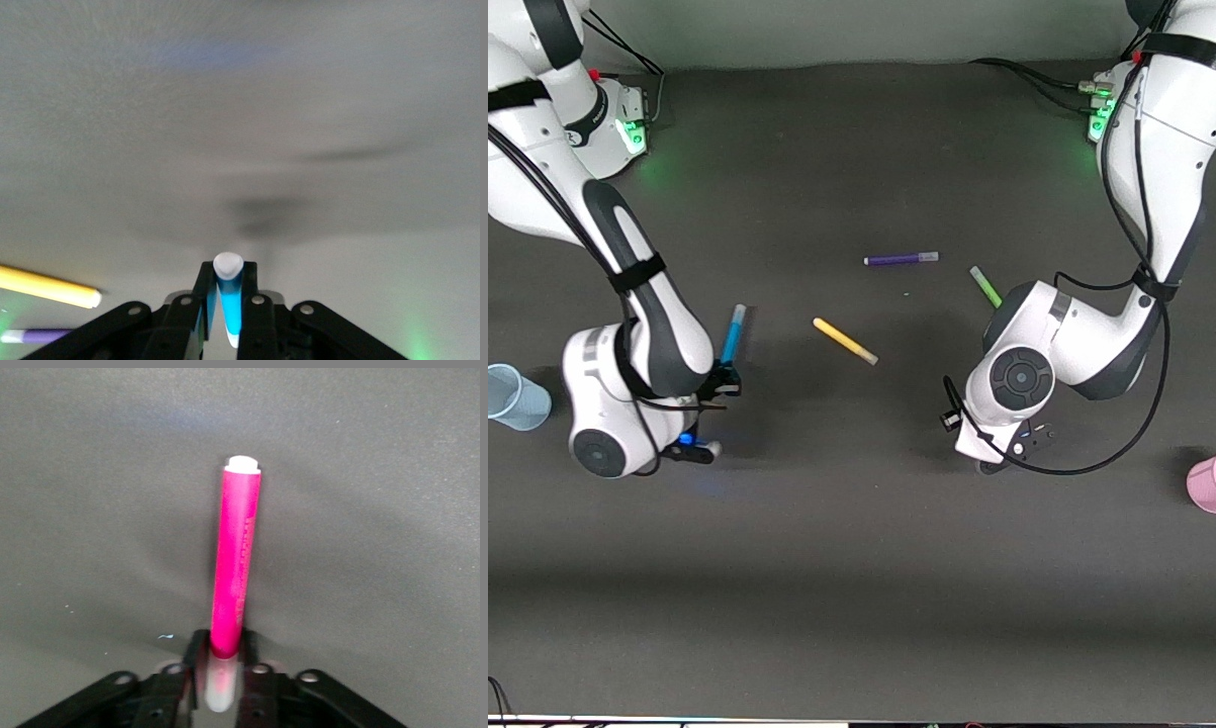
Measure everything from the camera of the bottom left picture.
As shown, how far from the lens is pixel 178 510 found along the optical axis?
0.459ft

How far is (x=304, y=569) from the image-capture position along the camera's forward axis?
0.14m

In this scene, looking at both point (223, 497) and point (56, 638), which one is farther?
point (56, 638)

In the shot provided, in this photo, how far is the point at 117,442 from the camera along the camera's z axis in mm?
132

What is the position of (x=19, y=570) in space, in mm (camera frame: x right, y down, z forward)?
(-121, 10, 156)

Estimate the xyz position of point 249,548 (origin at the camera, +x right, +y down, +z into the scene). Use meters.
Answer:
(0.004, -0.002, 0.134)

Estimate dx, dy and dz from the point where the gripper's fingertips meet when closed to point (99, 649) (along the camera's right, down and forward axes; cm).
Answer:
(-7.4, -0.5, 0.5)

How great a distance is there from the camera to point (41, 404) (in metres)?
0.13

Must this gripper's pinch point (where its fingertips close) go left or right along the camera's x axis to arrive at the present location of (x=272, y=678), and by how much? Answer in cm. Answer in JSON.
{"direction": "right", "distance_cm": 2.2}

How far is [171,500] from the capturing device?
13.9cm

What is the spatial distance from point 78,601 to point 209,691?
0.09 meters

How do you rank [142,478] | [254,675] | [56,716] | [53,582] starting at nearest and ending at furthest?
[56,716], [254,675], [142,478], [53,582]

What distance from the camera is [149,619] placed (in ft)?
0.53

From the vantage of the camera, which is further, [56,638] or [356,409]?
[56,638]

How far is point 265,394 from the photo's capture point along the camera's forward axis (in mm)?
121

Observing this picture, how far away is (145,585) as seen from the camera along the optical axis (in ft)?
0.50

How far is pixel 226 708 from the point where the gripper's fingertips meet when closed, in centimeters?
2.8

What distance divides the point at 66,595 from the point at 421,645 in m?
0.19

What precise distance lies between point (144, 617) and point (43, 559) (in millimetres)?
61

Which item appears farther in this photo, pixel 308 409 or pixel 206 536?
pixel 206 536

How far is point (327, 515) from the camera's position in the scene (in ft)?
0.44

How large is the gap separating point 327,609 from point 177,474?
100 mm

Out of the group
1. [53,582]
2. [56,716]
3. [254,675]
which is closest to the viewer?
[56,716]

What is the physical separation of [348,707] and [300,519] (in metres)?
0.08

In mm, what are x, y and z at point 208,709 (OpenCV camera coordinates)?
(-21, 97, 178)

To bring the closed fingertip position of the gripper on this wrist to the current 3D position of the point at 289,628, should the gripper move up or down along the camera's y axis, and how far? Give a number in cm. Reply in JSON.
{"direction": "up", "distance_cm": 2.1}

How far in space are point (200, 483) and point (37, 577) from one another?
105mm
